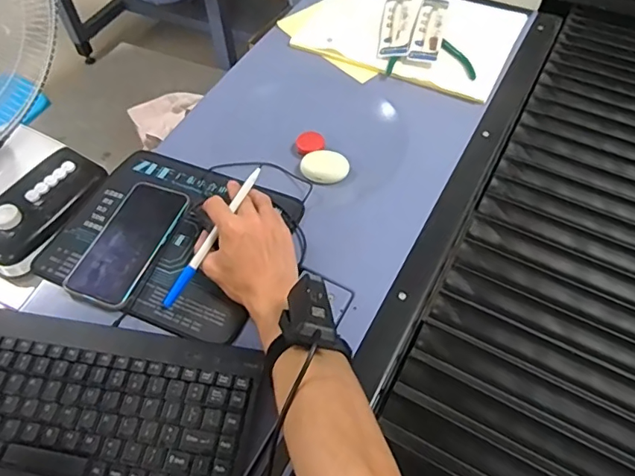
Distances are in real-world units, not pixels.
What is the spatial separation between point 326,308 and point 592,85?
0.581 metres

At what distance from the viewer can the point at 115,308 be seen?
1.730 feet

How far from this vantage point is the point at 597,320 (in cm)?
54.6

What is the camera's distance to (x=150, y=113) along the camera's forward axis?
42.26 inches

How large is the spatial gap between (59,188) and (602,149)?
2.880 feet

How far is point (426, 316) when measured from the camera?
535mm

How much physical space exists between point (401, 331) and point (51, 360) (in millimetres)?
339

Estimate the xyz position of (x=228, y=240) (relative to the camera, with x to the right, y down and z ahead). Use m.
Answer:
(-0.089, 0.003, 0.505)

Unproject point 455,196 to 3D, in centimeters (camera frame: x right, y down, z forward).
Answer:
(16.6, -5.1, 62.0)

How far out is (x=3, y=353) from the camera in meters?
0.478

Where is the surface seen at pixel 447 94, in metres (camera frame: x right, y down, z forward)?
(0.182, -0.201, 0.714)

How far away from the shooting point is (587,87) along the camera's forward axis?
28.85 inches

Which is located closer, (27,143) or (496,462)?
(496,462)

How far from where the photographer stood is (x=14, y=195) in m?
0.903

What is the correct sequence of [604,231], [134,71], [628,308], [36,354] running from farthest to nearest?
1. [134,71]
2. [604,231]
3. [628,308]
4. [36,354]

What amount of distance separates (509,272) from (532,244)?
5.3cm

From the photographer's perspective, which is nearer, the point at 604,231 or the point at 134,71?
the point at 604,231

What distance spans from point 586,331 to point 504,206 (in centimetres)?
16.5

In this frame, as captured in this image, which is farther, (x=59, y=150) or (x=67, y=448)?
(x=59, y=150)

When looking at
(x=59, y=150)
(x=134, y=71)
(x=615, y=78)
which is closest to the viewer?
(x=615, y=78)

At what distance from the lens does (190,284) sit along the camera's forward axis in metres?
0.534

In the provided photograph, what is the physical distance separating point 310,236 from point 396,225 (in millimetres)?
102

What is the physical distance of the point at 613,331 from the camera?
53.9cm
